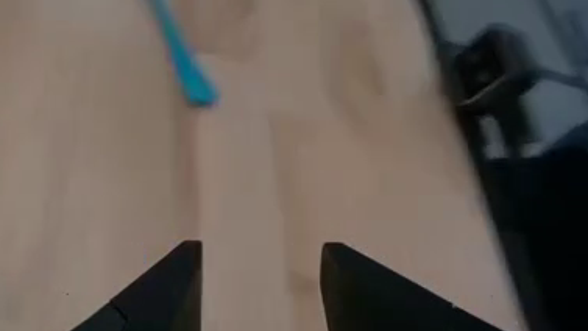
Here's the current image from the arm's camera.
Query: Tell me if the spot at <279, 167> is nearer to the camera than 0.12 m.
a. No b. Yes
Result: a.
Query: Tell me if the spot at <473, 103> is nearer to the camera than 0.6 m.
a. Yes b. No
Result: a.
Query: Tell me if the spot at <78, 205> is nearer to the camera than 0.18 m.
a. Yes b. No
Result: b.
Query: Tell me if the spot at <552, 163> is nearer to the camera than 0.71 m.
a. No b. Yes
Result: b.
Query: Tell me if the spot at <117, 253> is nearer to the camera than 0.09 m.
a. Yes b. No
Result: b.
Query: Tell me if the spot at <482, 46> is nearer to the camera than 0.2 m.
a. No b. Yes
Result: a.
